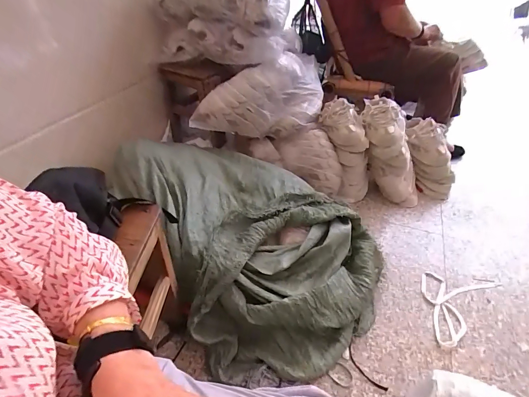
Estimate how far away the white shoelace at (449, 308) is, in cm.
95.5
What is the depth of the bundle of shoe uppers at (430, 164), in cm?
133.9
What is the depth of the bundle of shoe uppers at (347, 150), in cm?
121.0
